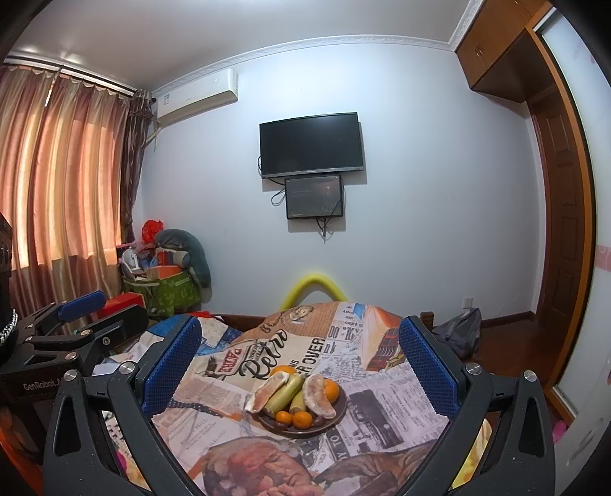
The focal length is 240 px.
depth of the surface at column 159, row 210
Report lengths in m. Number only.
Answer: 1.930
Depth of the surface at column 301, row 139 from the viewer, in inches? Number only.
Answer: 59.6
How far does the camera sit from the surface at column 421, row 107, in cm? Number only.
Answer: 136.0
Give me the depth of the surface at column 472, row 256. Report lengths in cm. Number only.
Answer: 146.1
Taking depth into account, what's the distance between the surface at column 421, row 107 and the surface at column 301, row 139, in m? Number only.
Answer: 0.971
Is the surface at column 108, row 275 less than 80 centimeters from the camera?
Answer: No
